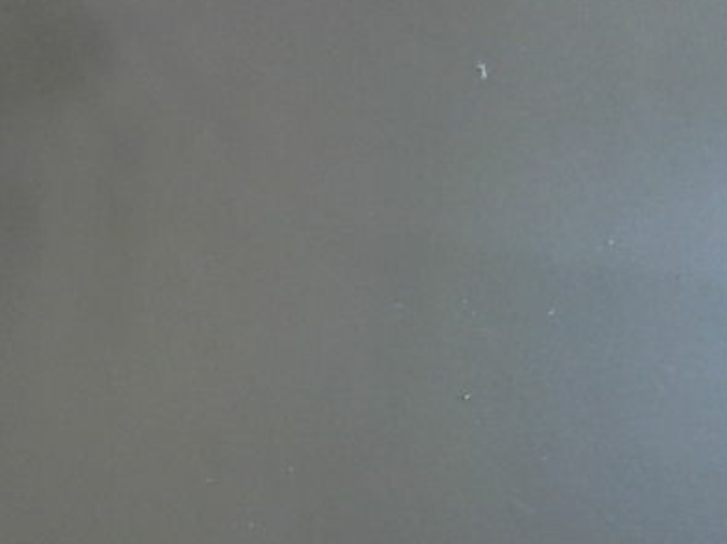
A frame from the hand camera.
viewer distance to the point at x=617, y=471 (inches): 15.3
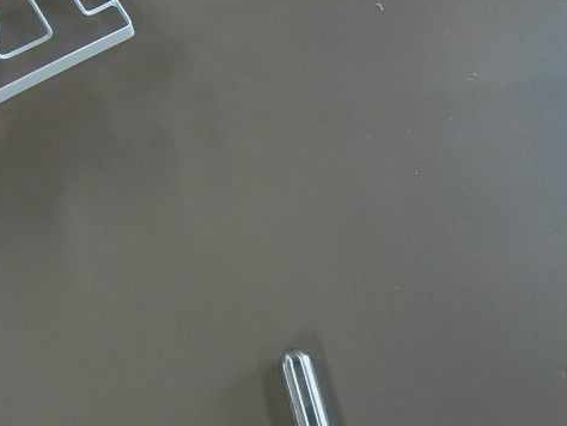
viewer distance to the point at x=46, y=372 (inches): 15.1
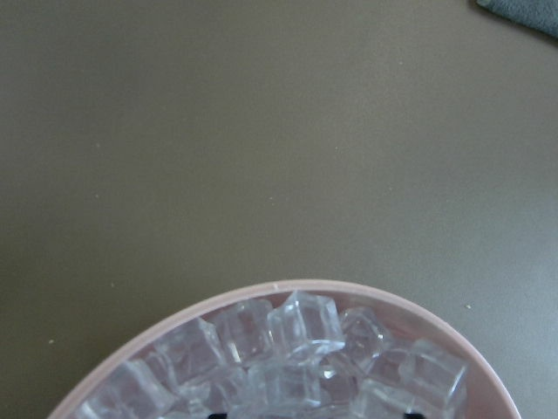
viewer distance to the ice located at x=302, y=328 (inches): 6.2
